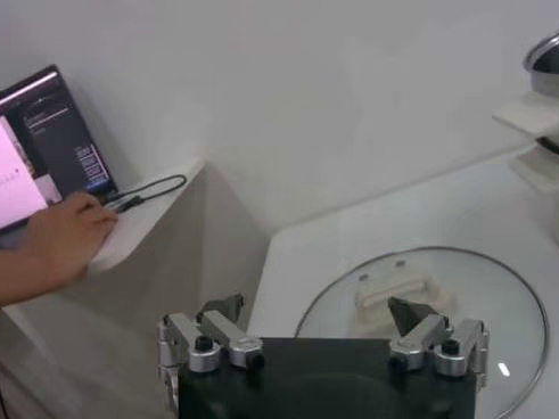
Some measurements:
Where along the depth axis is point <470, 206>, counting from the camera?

55.9cm

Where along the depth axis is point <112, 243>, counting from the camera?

48.0cm

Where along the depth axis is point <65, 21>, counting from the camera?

65.3cm

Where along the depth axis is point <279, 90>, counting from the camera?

65.8cm

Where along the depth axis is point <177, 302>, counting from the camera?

89.1cm

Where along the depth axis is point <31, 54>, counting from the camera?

68.5cm

